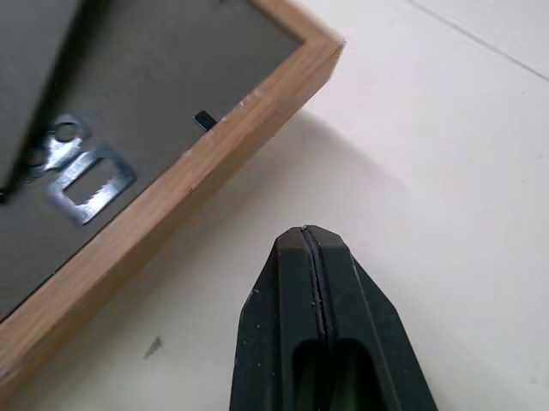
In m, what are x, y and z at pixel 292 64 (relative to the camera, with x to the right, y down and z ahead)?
(0.007, -0.044, 0.105)

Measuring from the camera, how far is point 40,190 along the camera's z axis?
9.6 centimetres

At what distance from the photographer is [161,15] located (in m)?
0.117

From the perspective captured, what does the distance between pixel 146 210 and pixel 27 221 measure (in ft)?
0.116

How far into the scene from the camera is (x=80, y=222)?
9.3cm

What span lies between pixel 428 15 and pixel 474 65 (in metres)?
0.037

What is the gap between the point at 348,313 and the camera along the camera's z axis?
0.061 m

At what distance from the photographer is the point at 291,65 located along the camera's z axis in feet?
0.343

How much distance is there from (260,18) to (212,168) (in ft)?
0.194

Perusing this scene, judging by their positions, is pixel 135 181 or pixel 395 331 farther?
pixel 135 181

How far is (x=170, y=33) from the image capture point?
115 millimetres

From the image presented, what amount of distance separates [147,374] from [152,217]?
0.158ft

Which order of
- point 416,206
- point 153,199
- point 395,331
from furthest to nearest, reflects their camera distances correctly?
point 416,206 > point 153,199 > point 395,331

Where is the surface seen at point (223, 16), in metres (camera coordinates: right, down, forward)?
(-0.016, -0.065, 0.116)

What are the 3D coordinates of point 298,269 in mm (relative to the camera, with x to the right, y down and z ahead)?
(6, 13, 70)

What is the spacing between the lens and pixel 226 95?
0.107 metres

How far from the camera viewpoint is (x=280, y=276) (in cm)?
6.8

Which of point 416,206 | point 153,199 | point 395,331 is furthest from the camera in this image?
point 416,206

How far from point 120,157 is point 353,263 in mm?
73

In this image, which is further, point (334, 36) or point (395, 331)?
point (334, 36)

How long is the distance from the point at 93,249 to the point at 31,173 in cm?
3.5

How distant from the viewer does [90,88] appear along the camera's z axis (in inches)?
4.25
